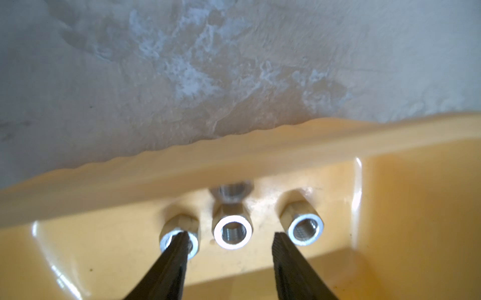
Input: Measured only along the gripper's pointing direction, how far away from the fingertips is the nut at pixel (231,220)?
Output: About 0.4 in.
